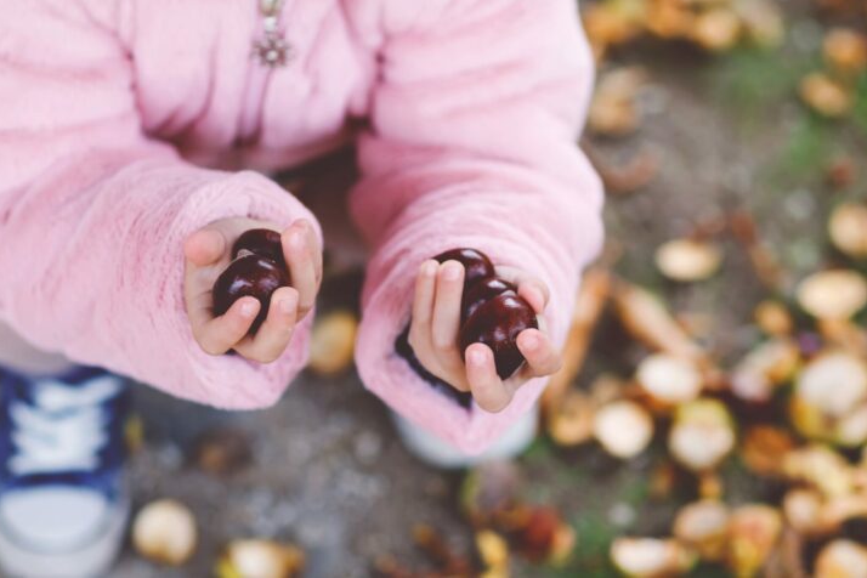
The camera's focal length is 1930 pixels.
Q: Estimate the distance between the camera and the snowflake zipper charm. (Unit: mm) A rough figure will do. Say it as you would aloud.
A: Seven hundred twenty-four millimetres.
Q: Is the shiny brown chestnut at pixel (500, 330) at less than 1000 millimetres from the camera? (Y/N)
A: Y.
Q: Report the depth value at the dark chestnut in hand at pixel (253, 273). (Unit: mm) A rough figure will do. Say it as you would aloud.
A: Six hundred sixty-three millimetres.
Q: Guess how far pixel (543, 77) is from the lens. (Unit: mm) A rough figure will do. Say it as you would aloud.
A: Seven hundred seventy millimetres.
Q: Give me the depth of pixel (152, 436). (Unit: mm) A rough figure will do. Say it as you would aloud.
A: Nine hundred eight millimetres.
